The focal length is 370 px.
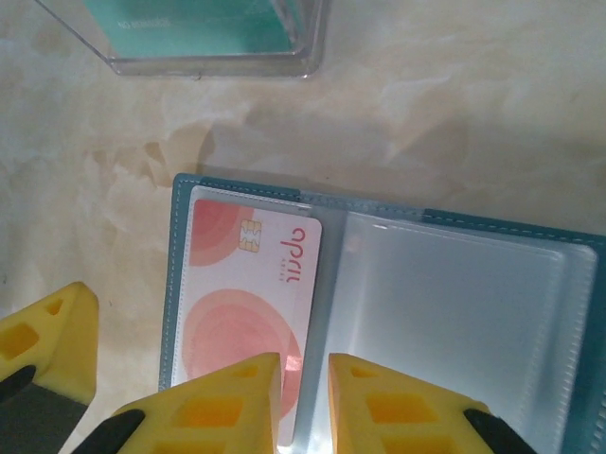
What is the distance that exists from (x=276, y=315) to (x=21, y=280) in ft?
0.59

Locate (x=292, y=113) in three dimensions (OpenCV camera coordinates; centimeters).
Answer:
(-0.4, -4.4, 13.9)

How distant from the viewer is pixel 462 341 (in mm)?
110

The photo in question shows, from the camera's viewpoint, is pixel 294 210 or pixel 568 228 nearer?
pixel 568 228

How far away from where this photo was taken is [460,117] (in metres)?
0.12

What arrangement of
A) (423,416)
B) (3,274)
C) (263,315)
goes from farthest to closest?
(3,274)
(263,315)
(423,416)

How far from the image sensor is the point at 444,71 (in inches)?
4.57

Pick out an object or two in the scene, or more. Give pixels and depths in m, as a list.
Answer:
- red-and-white card [248, 306]: 0.139 m
- open wallet [454, 323]: 0.110 m

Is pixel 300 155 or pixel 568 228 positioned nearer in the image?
pixel 568 228

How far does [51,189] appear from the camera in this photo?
0.20 meters

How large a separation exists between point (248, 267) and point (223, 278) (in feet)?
0.04

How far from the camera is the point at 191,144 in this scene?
0.525 ft

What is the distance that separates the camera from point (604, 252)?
0.318 feet

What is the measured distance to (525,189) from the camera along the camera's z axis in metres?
0.11

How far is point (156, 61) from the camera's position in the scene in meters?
0.16

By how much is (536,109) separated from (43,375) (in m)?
0.16

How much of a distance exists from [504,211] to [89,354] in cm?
14.4

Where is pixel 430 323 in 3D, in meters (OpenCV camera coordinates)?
(0.039, 0.028, 0.113)
